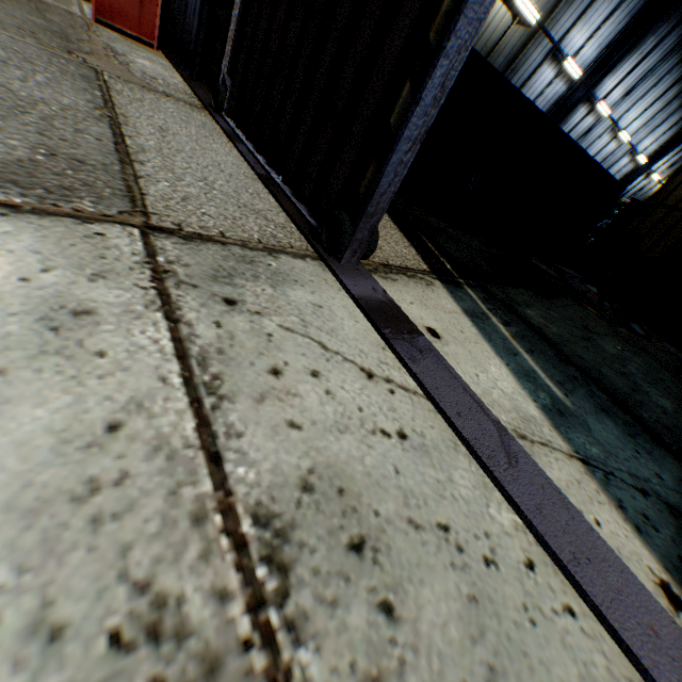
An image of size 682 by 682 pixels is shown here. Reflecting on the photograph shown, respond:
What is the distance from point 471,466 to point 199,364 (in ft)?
5.41

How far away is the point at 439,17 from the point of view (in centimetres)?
241

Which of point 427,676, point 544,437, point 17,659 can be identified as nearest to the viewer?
point 17,659

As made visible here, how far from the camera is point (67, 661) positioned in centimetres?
86

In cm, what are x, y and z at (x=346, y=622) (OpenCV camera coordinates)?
(2, 97, 117)

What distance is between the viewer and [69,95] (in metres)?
3.64

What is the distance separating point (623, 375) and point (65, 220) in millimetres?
6383

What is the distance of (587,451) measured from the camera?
109 inches

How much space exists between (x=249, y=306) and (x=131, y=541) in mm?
1464

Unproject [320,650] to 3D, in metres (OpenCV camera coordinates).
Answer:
(-0.07, 0.99, 1.09)

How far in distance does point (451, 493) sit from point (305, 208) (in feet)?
10.7

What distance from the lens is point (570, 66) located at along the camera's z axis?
15000mm

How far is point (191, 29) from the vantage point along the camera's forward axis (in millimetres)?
7469

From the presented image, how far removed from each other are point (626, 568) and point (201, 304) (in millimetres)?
2844

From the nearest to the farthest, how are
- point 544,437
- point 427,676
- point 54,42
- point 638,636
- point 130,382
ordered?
point 427,676
point 130,382
point 638,636
point 544,437
point 54,42

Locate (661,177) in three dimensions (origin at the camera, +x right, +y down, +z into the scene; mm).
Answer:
(25722, -13139, 27391)

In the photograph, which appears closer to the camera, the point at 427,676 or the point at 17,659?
the point at 17,659

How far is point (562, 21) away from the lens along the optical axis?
534 inches

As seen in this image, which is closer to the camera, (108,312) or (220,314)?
(108,312)

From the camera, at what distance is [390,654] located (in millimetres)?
1160

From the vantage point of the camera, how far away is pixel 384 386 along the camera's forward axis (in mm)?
2246

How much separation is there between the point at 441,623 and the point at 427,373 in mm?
1485

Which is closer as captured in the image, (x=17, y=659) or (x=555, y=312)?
(x=17, y=659)
